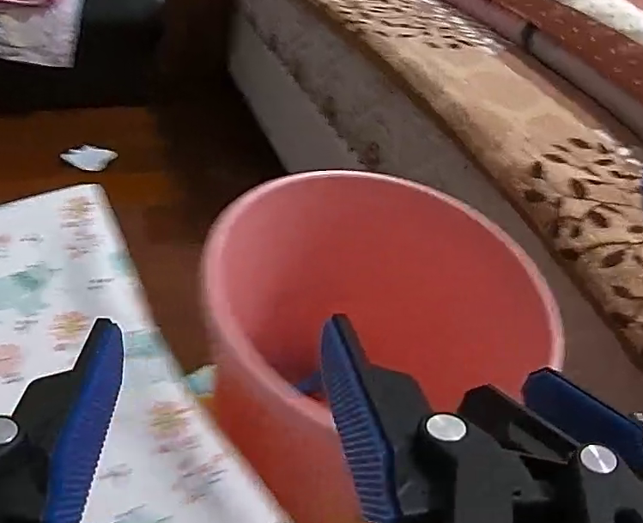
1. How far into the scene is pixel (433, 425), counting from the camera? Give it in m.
It's about 0.084 m away.
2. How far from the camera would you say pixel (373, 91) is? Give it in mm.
Approximately 772 mm.
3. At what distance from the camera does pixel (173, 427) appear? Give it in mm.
Roughly 244 mm from the viewpoint.
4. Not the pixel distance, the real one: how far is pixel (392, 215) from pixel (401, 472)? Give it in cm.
Straight line: 33.4 cm.
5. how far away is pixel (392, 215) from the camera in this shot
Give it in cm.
Its depth is about 40.3 cm.
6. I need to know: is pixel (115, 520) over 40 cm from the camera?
No
